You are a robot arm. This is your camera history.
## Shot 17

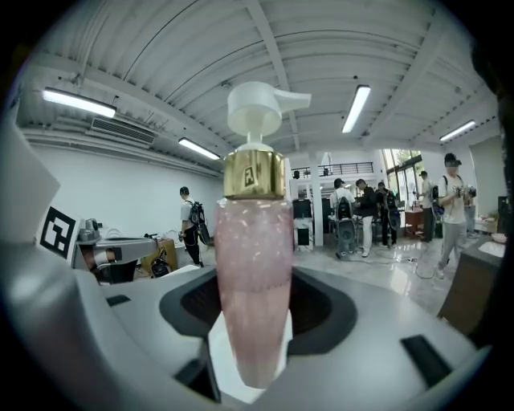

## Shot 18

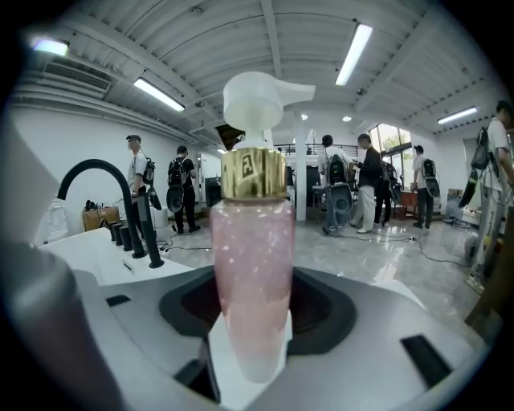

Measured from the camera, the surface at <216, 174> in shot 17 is 416 cm away.
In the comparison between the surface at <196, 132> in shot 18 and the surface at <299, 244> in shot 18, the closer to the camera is the surface at <299, 244> in shot 18.
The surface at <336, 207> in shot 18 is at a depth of 171 cm.
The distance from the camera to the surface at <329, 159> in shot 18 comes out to 166 cm.
